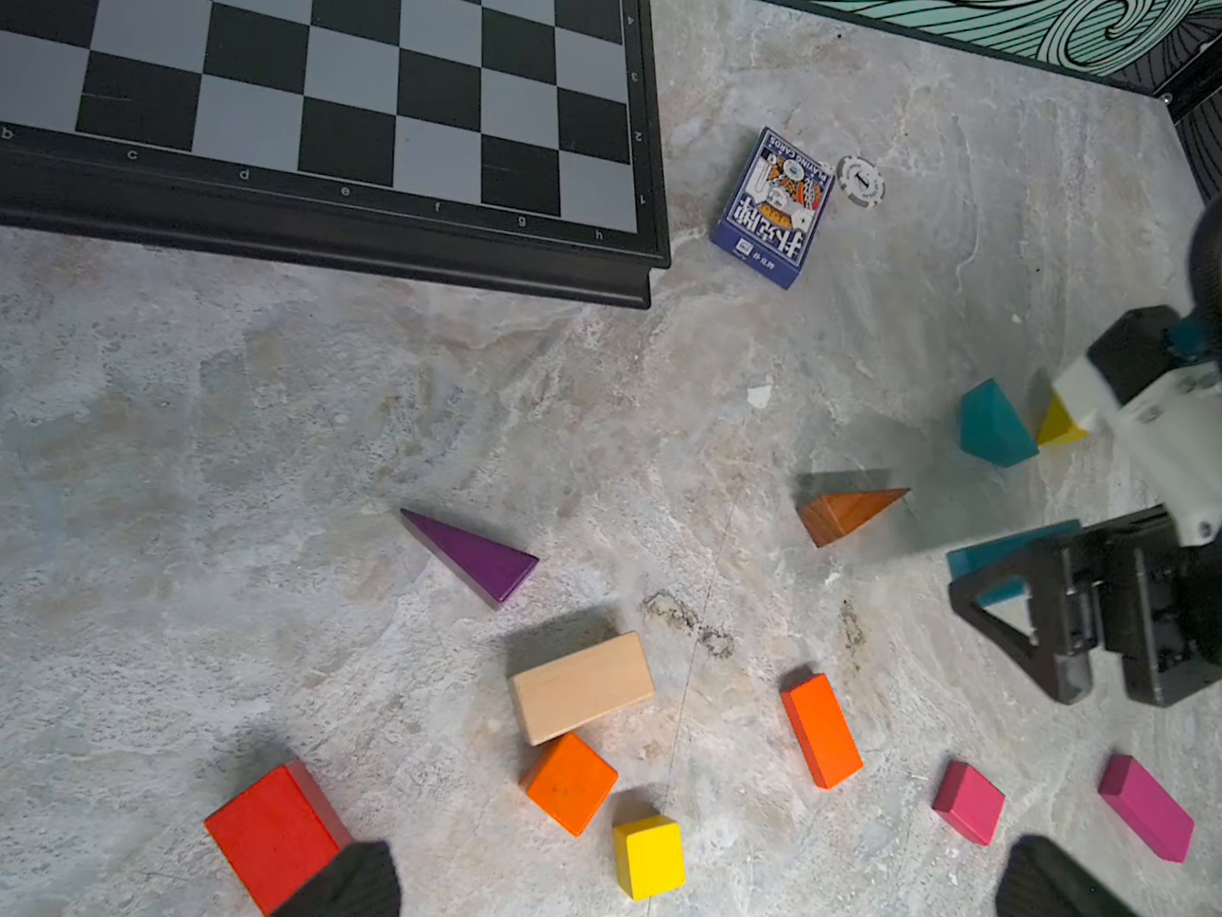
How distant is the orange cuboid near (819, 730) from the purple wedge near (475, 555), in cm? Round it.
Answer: Roughly 19 centimetres in a straight line.
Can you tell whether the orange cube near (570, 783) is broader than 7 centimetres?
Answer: nope
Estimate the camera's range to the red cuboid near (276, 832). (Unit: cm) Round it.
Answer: Somewhere near 23 centimetres.
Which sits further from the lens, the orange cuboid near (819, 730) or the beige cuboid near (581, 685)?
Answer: The orange cuboid.
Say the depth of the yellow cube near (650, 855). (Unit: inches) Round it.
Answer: That's 11 inches.
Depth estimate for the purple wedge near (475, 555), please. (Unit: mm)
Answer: Somewhere near 279 millimetres.
